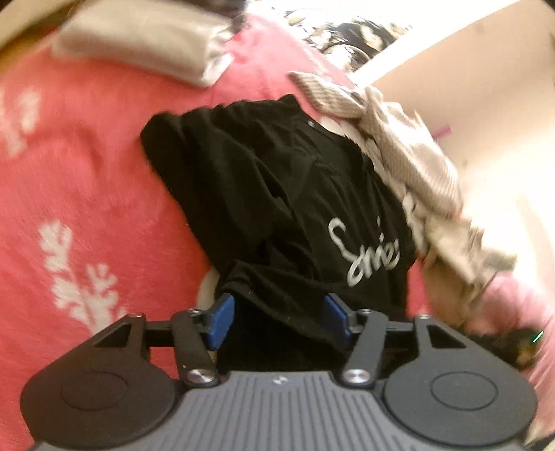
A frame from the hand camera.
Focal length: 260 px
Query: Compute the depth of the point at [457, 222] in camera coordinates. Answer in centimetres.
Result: 60.3 cm
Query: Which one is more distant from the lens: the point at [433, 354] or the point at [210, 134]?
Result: The point at [210, 134]
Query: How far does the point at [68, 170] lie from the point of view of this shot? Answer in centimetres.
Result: 16.4 cm
